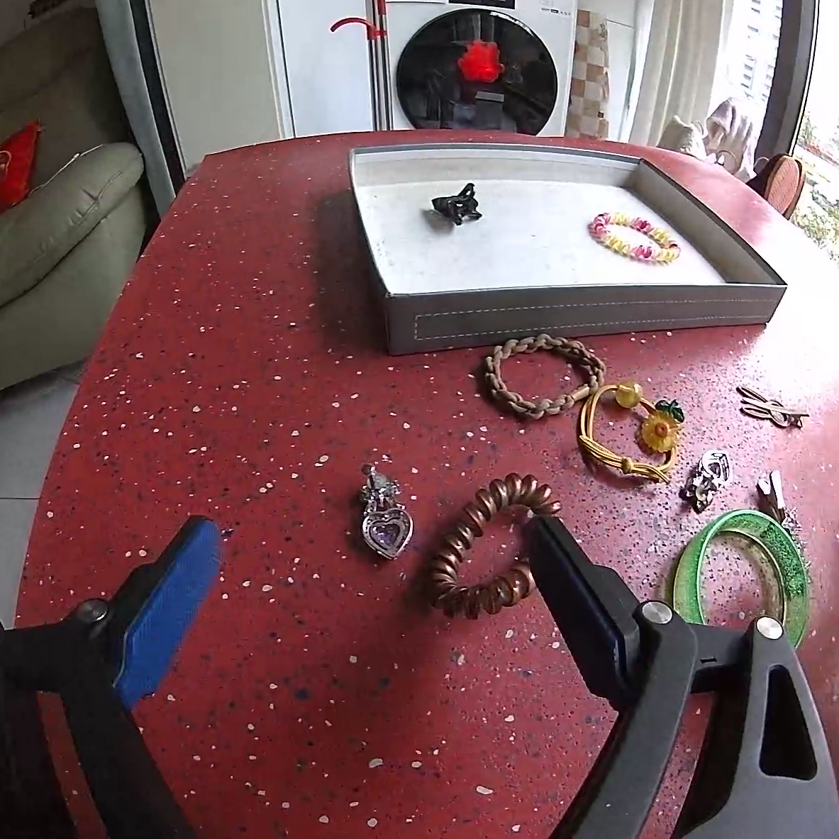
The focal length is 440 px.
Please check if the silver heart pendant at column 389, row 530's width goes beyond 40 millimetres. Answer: Nope.
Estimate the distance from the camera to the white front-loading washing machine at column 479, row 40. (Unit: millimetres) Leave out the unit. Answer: 903
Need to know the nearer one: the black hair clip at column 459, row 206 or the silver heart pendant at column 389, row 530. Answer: silver heart pendant
